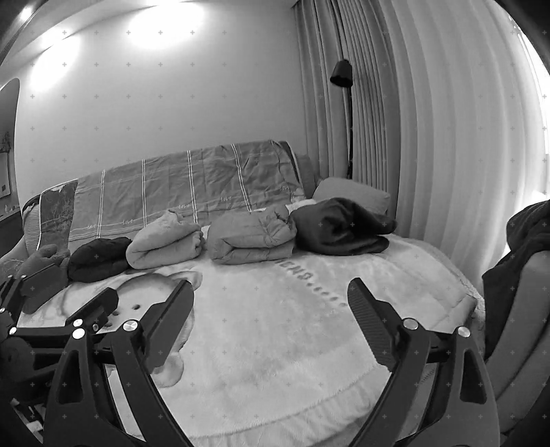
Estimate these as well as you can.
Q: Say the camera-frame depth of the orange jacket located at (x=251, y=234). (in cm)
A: Approximately 50.7 cm
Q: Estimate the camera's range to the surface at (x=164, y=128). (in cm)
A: Approximately 123.2 cm
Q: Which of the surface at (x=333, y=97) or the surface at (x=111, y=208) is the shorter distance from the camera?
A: The surface at (x=111, y=208)
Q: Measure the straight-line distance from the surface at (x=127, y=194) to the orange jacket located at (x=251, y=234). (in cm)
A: Approximately 103.1 cm
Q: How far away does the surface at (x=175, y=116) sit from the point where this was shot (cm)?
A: Approximately 124.3 cm
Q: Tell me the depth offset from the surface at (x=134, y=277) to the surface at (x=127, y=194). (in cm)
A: Approximately 59.3 cm
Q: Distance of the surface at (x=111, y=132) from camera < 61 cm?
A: No
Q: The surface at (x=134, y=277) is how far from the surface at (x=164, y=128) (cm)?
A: Approximately 118.9 cm
